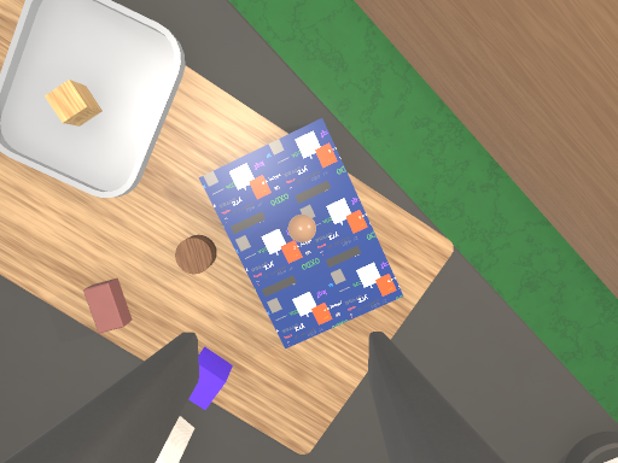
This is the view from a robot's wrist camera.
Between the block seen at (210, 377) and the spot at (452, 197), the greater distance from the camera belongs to the spot at (452, 197).
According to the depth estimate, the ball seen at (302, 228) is 372 millimetres from the camera.
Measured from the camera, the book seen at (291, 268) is 404 millimetres away.
